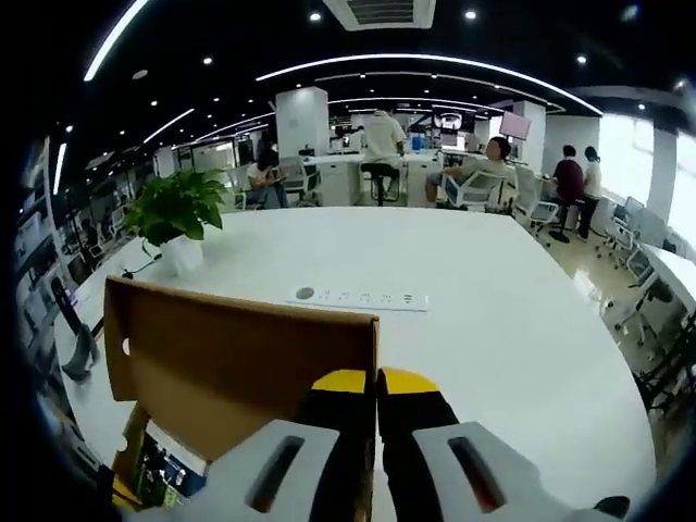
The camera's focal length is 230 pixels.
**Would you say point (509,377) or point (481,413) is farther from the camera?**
Point (509,377)

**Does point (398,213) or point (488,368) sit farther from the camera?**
Point (398,213)

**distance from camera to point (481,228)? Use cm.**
About 80.2 centimetres

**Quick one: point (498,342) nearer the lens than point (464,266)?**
Yep

